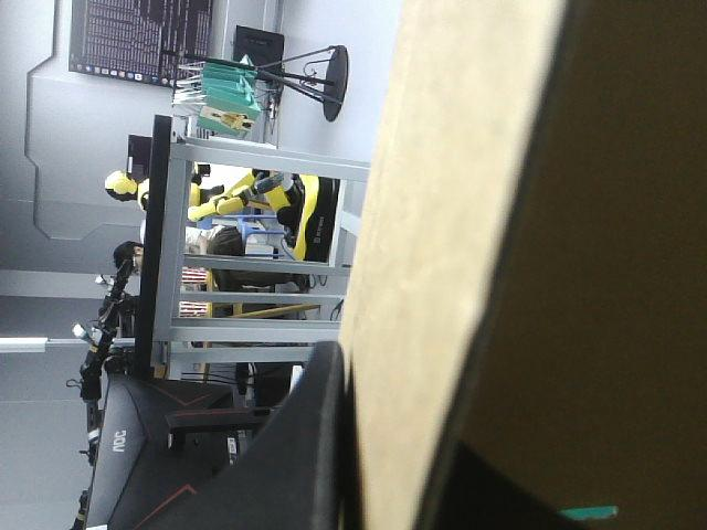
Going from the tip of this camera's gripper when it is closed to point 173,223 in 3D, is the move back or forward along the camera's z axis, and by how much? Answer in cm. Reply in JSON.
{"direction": "forward", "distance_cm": 139.9}

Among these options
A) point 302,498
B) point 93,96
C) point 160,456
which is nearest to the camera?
point 302,498

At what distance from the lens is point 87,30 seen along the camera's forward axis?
460.2 cm

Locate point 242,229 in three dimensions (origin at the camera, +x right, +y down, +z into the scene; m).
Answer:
(-0.698, -0.057, 3.579)

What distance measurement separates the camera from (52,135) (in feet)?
15.356

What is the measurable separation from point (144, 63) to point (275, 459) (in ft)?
17.137

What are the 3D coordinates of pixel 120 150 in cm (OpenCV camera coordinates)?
(-199.4, -76.4, 481.2)

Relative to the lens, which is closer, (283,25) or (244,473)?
(244,473)

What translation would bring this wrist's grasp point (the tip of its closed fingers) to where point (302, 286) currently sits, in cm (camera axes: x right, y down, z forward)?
(-29.0, 26.9, 323.4)

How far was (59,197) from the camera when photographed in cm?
478.4

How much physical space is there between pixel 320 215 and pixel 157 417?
1.706 meters

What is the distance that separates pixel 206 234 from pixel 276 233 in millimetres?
440

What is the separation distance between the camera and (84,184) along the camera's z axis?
4.807 metres

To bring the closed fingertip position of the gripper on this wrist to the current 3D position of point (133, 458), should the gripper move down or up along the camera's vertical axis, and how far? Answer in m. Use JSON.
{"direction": "down", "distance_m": 0.557}

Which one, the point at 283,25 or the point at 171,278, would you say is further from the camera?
the point at 283,25

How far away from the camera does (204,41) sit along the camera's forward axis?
4.810 m

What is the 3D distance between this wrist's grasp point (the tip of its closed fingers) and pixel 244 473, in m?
0.052

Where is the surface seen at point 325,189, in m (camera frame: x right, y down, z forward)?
(-0.134, -0.275, 3.087)

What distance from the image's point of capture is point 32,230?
479.8cm

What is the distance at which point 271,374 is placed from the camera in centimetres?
260.6

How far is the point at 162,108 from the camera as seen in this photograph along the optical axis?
15.844ft

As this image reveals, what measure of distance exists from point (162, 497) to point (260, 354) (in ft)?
1.894

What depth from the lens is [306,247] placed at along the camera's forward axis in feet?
10.324

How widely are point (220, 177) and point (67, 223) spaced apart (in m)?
2.213

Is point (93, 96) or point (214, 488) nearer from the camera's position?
point (214, 488)

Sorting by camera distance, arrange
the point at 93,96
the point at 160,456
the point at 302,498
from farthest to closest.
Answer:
the point at 93,96, the point at 160,456, the point at 302,498

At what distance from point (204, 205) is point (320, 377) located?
3278 millimetres
